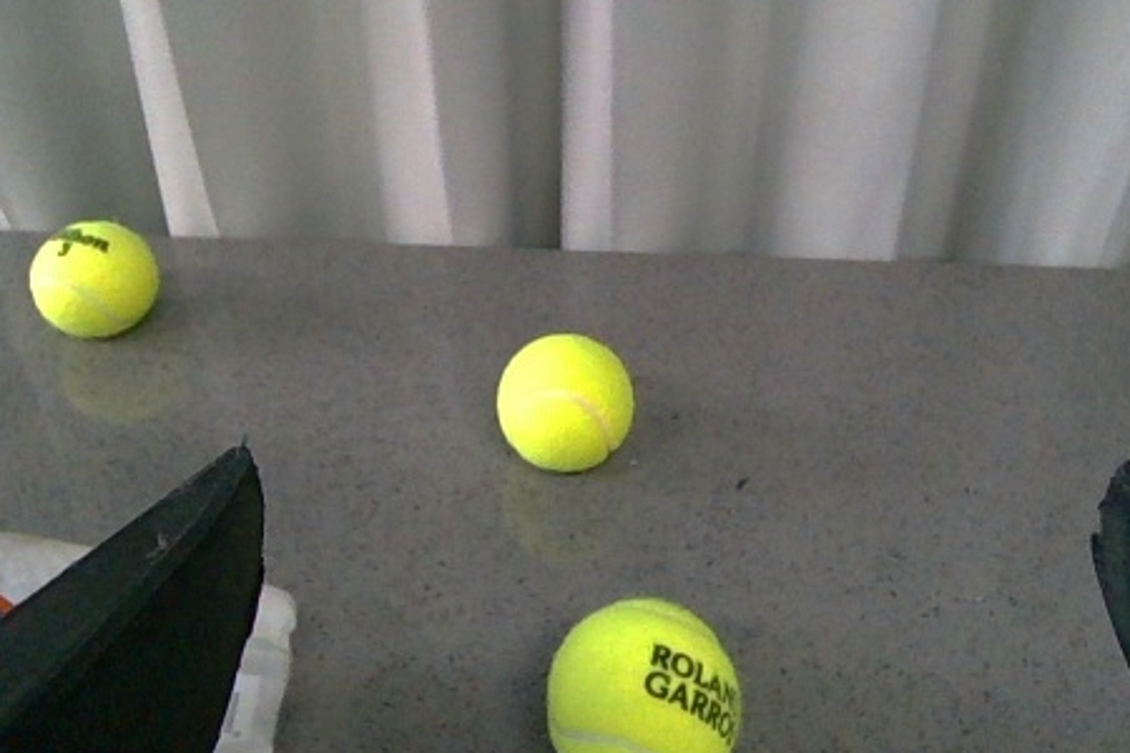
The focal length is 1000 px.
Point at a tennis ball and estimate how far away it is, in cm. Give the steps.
Position in the image: (644, 696)
Edges: (555, 747), (730, 660)
Apparent size = sqrt((730 - 555)^2 + (747 - 660)^2) = 195 px
Actual size: about 6.8 cm
Depth = focal length * actual size / apparent size = 1000 * 6.8 / 195 = 34.9 cm
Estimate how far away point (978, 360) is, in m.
0.601
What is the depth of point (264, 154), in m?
0.696
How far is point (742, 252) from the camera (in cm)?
73.5
